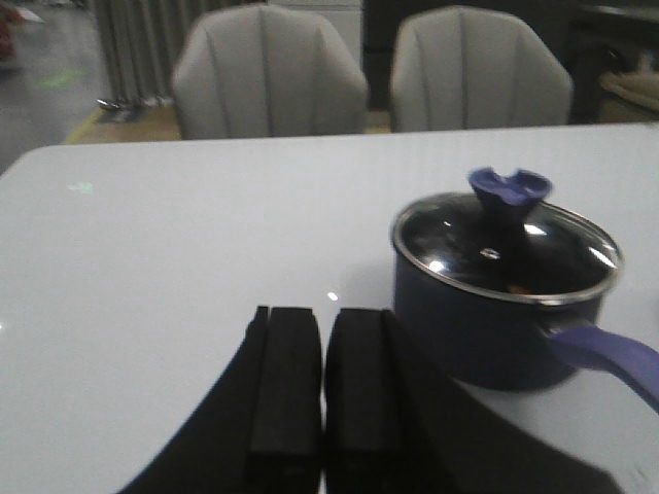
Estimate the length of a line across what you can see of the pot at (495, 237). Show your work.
True size: about 15.4 cm
Edges: (515, 389), (545, 178)
Size in pixels = sqrt((545 - 515)^2 + (389 - 178)^2) = 213 px
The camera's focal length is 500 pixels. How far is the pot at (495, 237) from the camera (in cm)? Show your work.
Distance = focal length * true size / size in pixels = 500 * 15.4 / 213 = 36.2 cm
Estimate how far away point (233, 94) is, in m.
1.30
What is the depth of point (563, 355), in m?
0.31
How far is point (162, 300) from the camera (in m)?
0.47
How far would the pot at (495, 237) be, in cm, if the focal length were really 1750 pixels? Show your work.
Distance = focal length * true size / size in pixels = 1750 * 15.4 / 213 = 126.5 cm
